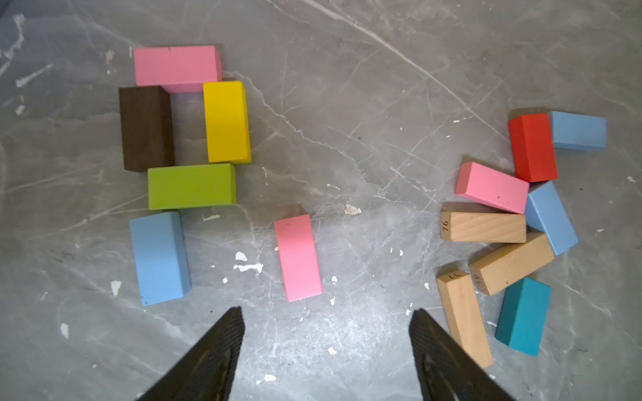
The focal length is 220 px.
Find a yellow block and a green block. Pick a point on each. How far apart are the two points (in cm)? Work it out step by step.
Yellow block: pixel (227, 121), depth ≈ 17.7 cm
Green block: pixel (191, 185), depth ≈ 17.1 cm
Difference in the image plane ≈ 5.4 cm
Depth difference = 17.7 - 17.1 = 0.6 cm
Straight-line distance = √(difference in the image plane² + depth difference²) = √(5.4² + 0.6²) = 5.4 cm
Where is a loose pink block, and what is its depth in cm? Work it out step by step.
Pixel: (298, 256)
Edge pixels: (281, 261), (316, 255)
Size in pixels = √((316 - 281)² + (261 - 255)²) = 36 px
Physical size ≈ 2.8 cm
Distance from the camera = focal length × physical size / size in pixels = 220 × 2.8 / 36 = 17.1 cm
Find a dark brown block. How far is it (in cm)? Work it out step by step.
Pixel: (145, 128)
Edge pixels: (143, 87), (150, 168)
Size in pixels = √((150 - 143)² + (168 - 87)²) = 81 px
Physical size ≈ 5.9 cm
Distance from the camera = focal length × physical size / size in pixels = 220 × 5.9 / 81 = 16.0 cm
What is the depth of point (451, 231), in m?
0.193
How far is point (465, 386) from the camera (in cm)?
5.9
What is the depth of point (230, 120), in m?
0.177
